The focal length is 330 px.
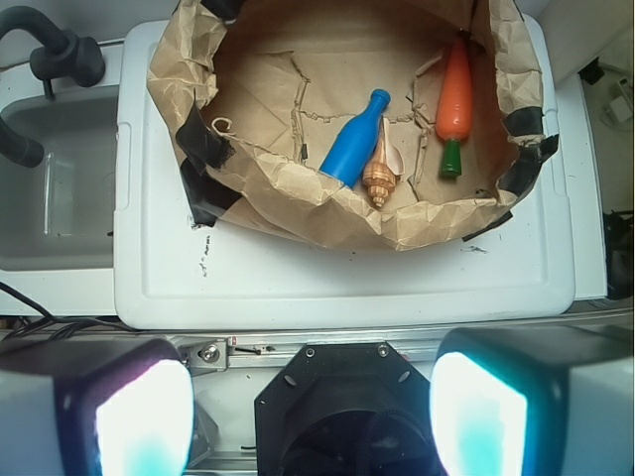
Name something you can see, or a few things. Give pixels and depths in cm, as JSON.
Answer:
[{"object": "gray sink", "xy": [54, 187], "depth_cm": 31.1}]

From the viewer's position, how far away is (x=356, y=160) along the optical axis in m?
0.271

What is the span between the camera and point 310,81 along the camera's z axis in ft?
0.981

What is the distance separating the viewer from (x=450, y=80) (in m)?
0.279

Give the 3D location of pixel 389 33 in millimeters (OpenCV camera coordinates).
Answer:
(82, -197, 296)

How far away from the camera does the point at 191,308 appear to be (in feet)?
0.939

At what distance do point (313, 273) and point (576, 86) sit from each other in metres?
0.321

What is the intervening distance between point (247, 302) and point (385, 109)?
215 millimetres

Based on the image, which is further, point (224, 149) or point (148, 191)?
point (148, 191)

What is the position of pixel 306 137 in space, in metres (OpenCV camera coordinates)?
(0.004, -0.096, 0.296)

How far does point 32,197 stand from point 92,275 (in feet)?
0.358

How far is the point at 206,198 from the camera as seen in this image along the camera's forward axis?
0.239 metres

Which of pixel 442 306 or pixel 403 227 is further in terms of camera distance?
pixel 442 306

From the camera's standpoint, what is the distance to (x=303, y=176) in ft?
0.626

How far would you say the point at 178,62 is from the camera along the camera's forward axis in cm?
19.7

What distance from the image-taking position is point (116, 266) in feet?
0.954

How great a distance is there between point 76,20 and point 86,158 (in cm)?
13.8
